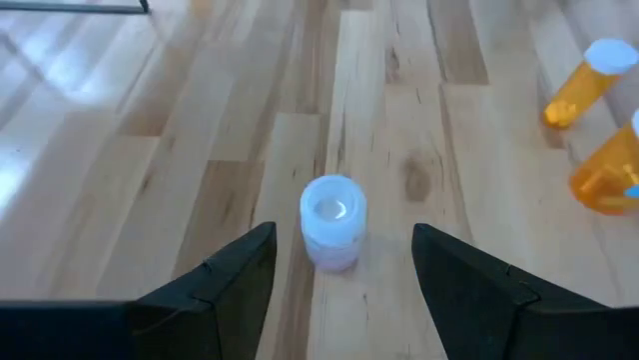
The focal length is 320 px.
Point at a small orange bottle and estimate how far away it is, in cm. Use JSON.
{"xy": [611, 55], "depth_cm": 19.9}
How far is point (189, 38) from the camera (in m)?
0.317
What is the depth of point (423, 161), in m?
0.235
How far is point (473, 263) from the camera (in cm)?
7.5
